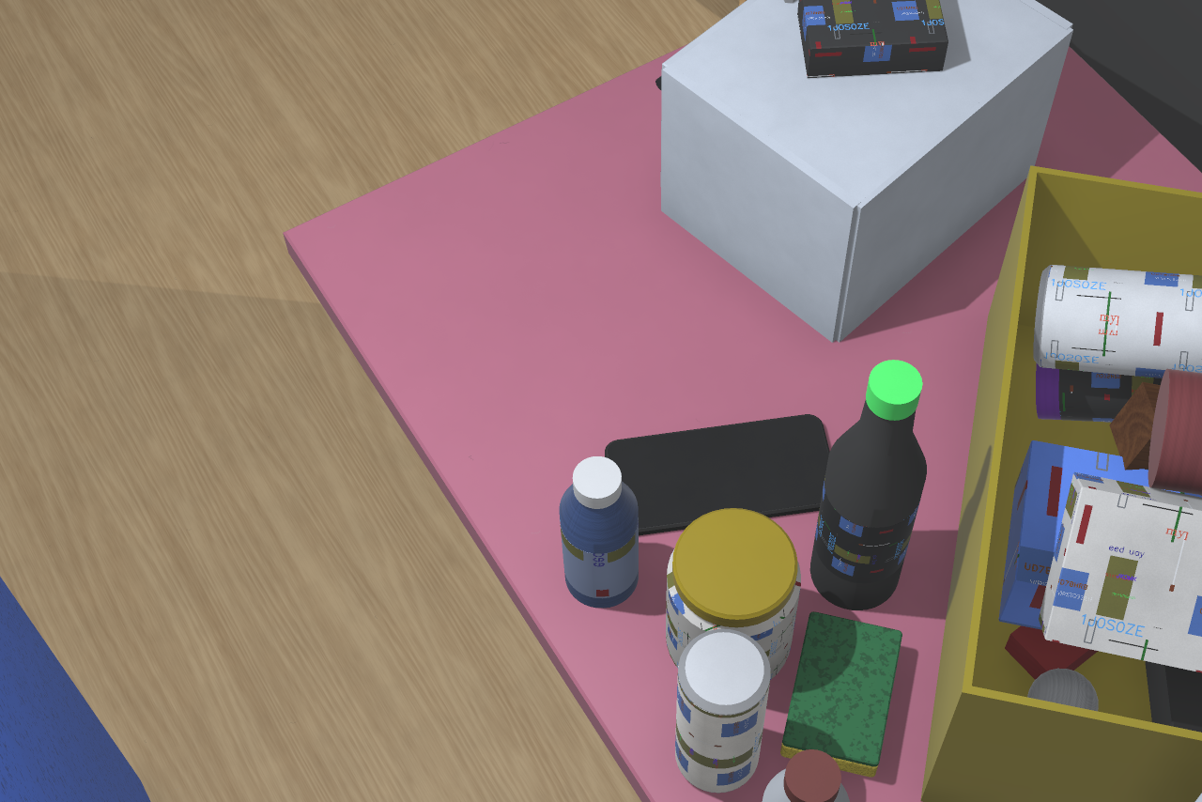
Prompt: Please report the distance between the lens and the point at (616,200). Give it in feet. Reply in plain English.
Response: The camera is 4.4 feet from the point at (616,200).

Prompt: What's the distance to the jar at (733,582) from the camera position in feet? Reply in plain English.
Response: Estimated at 3.4 feet.

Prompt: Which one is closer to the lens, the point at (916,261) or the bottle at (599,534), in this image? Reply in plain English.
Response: The bottle at (599,534), it seems.

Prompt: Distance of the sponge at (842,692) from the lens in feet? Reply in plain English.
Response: It's 3.6 feet away.

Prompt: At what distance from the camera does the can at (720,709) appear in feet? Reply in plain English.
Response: 3.2 feet or so.

